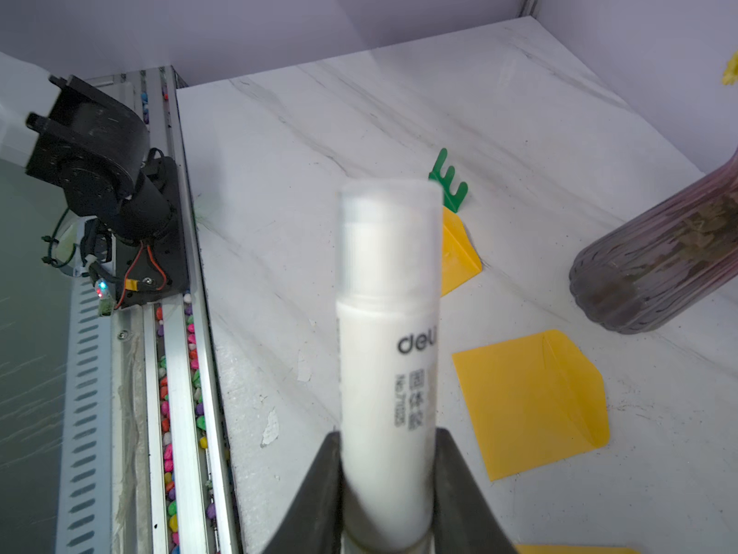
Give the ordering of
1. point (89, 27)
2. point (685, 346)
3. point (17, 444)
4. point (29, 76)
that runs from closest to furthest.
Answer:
point (29, 76) → point (17, 444) → point (685, 346) → point (89, 27)

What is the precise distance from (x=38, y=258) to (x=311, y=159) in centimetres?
33.8

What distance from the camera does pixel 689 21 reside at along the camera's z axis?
41.9cm

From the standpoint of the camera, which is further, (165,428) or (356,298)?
(165,428)

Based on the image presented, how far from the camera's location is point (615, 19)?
50.6 centimetres

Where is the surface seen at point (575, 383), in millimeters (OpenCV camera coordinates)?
(213, 102, 310)

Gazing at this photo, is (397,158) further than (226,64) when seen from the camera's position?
No

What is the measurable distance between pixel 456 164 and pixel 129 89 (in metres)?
0.541

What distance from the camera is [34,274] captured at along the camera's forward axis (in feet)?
1.220

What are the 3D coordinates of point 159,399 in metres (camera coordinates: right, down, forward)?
(-0.204, 0.111, 0.318)

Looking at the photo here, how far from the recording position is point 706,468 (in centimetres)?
28.1

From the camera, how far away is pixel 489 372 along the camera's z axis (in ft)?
1.049

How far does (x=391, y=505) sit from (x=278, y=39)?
0.696m

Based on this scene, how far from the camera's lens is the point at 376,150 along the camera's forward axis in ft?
1.506

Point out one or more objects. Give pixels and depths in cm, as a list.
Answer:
- glue stick (389,358): 6.8 cm

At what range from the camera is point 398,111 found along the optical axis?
0.497 m

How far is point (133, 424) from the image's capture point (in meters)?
0.304

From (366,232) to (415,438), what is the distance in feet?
0.150
